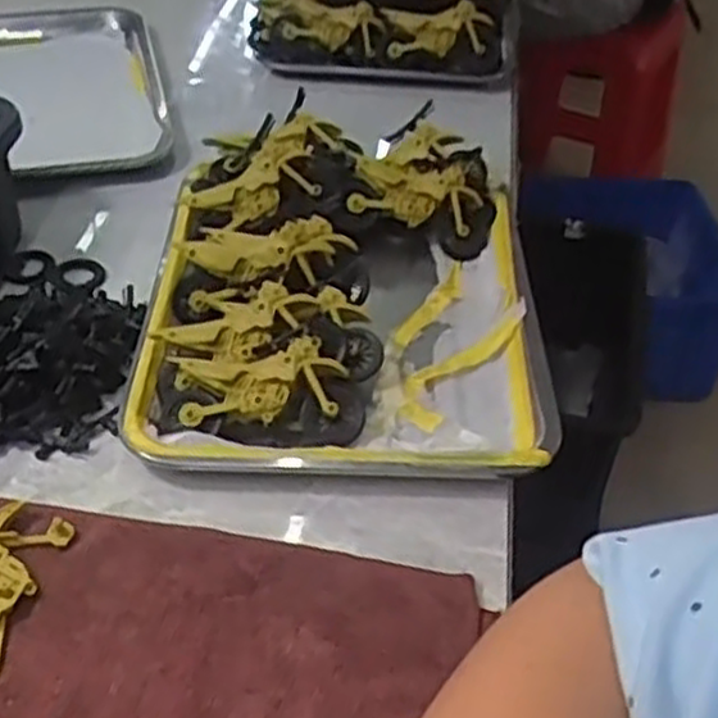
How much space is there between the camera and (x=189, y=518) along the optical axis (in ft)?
1.703

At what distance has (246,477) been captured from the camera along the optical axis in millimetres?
534

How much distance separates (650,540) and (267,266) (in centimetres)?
33.3

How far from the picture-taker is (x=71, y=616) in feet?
1.508

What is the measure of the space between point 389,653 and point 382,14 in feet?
2.312

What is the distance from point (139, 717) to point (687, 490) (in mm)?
1715

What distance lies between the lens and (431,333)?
25.63 inches

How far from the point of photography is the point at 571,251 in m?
1.377

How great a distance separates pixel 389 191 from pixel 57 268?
0.256m

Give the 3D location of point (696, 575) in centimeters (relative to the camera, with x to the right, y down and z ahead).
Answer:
(12.2, 7.8, 33.7)

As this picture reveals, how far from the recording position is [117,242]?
0.741 meters

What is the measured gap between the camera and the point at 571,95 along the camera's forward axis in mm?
2288

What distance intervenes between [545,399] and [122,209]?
15.83 inches

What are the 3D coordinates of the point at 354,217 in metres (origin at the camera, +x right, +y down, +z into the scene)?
(-0.004, -0.106, 0.713)

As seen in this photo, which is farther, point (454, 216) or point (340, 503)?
point (454, 216)

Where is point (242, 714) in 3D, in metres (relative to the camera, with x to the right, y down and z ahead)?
(-0.054, 0.165, 0.424)

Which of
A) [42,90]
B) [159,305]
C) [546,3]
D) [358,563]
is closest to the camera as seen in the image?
[358,563]

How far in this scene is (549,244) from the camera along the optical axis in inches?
53.00

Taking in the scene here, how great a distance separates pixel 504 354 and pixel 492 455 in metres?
0.108

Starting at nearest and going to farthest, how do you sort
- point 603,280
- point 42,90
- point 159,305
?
1. point 159,305
2. point 42,90
3. point 603,280

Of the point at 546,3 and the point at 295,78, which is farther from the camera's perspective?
the point at 546,3

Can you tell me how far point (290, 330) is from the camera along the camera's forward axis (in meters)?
0.584

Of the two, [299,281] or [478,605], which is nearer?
[478,605]
